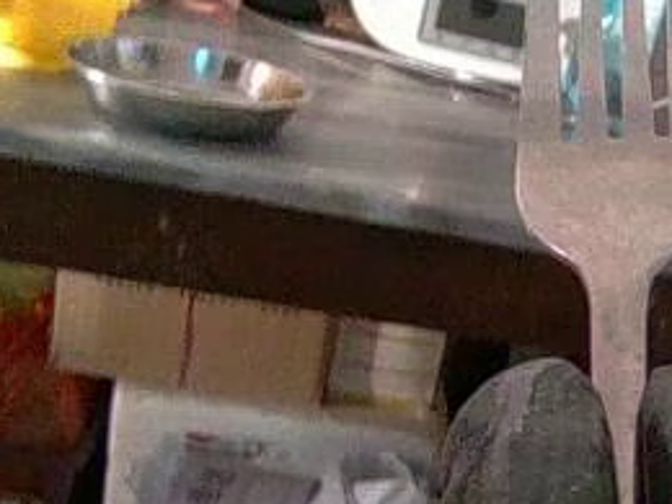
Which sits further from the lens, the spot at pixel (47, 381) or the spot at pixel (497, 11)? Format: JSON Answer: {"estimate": "spot at pixel (47, 381)"}
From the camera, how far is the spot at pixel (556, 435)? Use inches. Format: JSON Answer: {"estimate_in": 3}
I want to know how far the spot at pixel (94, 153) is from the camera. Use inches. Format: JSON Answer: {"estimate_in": 26}
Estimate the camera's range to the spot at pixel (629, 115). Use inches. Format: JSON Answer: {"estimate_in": 5}
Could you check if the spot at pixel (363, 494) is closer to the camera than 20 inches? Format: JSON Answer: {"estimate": false}
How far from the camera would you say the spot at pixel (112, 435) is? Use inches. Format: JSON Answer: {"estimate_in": 48}
